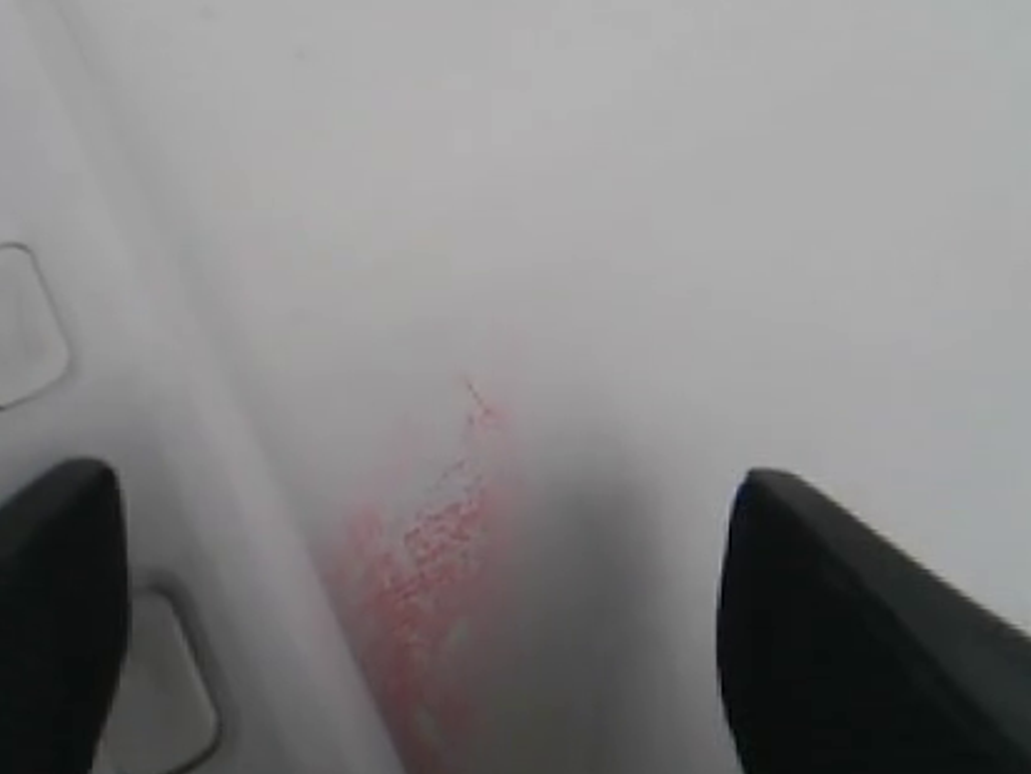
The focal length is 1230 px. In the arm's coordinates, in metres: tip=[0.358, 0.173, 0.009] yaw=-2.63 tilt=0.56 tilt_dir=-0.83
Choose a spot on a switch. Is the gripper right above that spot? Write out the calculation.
Switch: at (158, 682)
Where the gripper would land: (452, 606)
Offset right in the picture ≈ -0.028 m
Offset up in the picture ≈ -0.006 m
Picture right, in the arm's axes = (cos(yaw), sin(yaw)) = (cos(-2.63), sin(-2.63)) = (-0.872, -0.490)
Picture up, in the arm's axes = (-sin(yaw), cos(yaw)) = (0.490, -0.872)
Move = offset right × picture right + offset up × picture up = -0.028 × (-0.872, -0.490) + (-0.006) × (0.490, -0.872) = (0.021, 0.019) m
Target = tip + move = (0.358, 0.173) + (0.021, 0.019) = (0.379, 0.192) m
Distance to move = √(0.021² + 0.019²) = 0.028 m
Lined up (within 0.02 m)? 0.028 ≥ 0.02, so no
